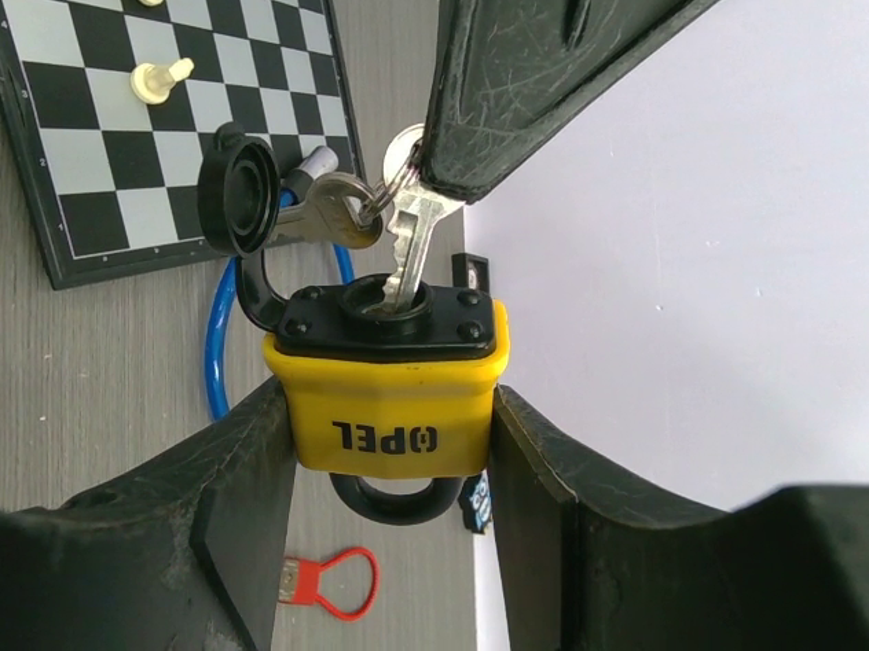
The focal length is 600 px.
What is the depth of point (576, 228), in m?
0.745
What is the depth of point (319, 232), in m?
0.134
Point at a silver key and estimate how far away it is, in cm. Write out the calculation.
Location: (322, 219)
Endpoints: (327, 240), (338, 172)
Size in pixels = sqrt((338 - 327)**2 + (240 - 172)**2) = 69 px
Physical size ~ 1.5 cm
Depth = focal length * physical size / size in pixels = 600 * 1.5 / 69 = 13.0 cm
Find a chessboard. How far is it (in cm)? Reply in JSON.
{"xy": [107, 149], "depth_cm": 35.0}
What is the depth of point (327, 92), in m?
0.532
